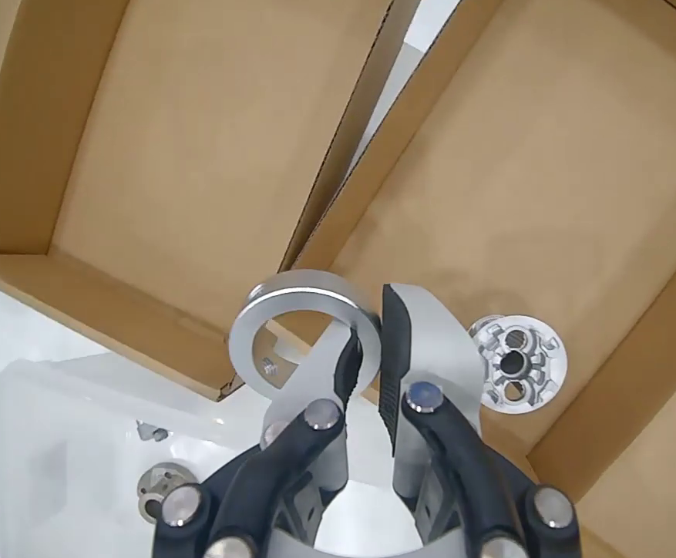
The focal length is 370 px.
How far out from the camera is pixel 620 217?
9.11 inches

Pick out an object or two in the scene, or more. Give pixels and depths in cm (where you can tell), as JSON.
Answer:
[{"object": "brown cardboard box", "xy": [556, 183], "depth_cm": 24.0}, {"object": "silver metal ring", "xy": [246, 341]}]

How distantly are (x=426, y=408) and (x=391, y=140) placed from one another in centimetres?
18.4

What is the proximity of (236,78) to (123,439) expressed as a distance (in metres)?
0.307

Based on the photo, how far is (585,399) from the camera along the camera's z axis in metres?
0.239

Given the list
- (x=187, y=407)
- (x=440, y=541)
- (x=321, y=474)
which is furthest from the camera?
(x=187, y=407)

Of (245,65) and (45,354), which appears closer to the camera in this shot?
(245,65)

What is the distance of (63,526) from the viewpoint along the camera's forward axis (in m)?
0.318

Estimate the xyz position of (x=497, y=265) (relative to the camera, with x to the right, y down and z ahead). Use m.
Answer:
(0.111, -0.007, 0.253)

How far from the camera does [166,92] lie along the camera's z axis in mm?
301

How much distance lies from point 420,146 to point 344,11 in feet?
0.366

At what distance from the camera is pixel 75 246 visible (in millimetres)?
321

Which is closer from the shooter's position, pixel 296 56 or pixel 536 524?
pixel 536 524

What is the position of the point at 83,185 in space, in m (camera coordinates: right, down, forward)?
(-0.200, -0.072, 0.313)

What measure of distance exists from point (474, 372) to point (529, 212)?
0.192 meters

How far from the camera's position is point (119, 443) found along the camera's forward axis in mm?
331

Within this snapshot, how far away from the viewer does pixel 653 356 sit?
0.207 metres

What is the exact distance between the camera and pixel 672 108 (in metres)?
0.218
